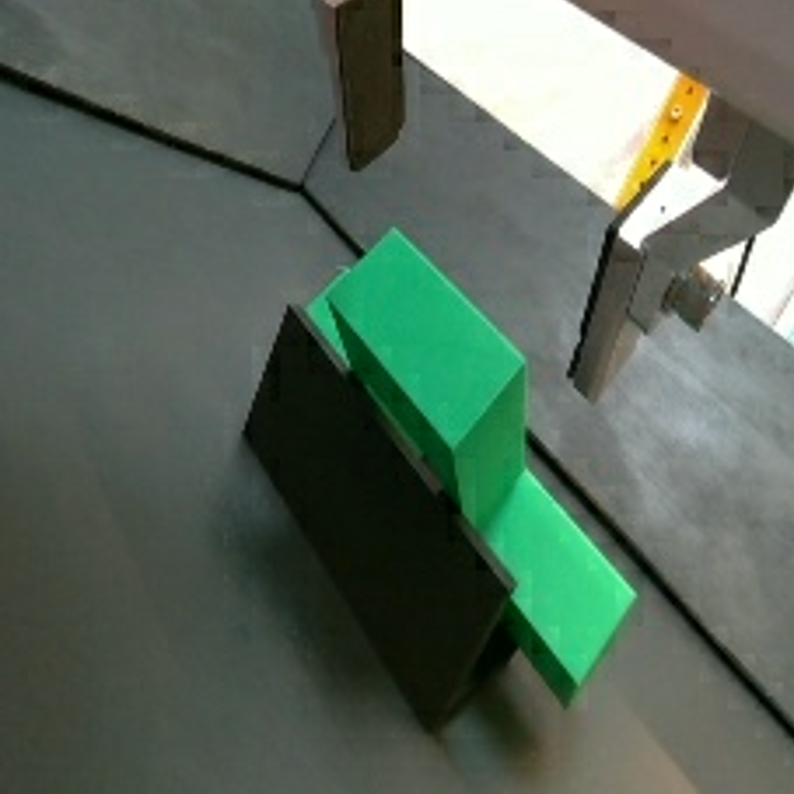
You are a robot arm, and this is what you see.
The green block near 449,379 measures 4.5 cm across.
